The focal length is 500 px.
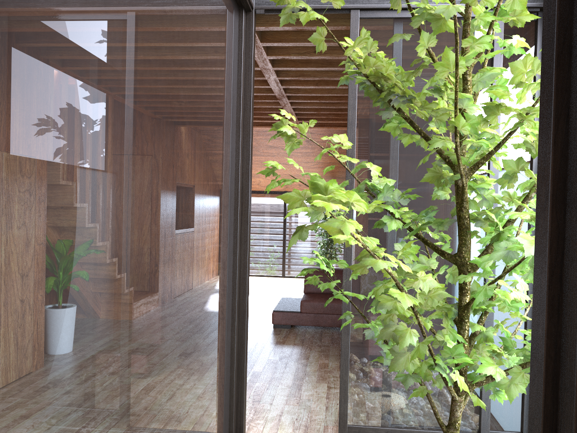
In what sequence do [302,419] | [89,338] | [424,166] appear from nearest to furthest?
1. [89,338]
2. [424,166]
3. [302,419]

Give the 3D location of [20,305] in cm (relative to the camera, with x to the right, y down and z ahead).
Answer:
(-48, 15, 88)

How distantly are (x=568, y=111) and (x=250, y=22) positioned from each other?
2.31m

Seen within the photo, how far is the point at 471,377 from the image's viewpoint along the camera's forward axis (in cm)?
162

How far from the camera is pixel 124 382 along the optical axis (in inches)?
51.7

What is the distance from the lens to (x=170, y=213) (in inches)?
64.3

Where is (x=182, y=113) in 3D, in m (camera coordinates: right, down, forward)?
(-0.39, -0.37, 1.72)

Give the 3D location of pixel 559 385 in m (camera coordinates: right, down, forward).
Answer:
(0.29, 0.18, 0.55)

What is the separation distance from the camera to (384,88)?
165 cm

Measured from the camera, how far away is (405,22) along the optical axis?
8.43ft

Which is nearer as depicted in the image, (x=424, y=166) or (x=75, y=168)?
(x=75, y=168)

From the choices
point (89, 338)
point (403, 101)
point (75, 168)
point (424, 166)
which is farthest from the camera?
point (424, 166)

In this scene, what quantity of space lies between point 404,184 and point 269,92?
2390 mm

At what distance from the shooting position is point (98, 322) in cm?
116

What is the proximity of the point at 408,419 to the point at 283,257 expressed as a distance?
21.2 feet

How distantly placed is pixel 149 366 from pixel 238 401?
1292 mm

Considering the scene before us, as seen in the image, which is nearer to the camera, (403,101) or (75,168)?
(75,168)

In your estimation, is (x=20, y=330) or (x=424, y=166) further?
(x=424, y=166)

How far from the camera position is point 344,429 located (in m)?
2.62

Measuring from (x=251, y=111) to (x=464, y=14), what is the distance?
1.29 meters

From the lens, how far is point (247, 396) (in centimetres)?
328

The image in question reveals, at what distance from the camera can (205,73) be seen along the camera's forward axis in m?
1.99

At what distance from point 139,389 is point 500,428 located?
2018 mm
